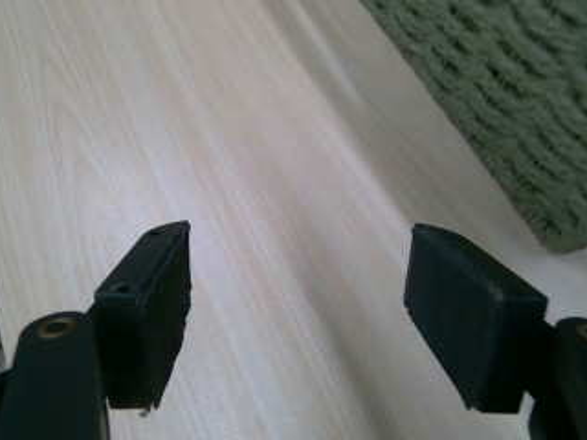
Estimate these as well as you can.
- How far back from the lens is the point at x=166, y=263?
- approx. 7.9 cm
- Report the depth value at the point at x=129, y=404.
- approx. 7.1 cm
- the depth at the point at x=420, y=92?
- approx. 19.6 cm
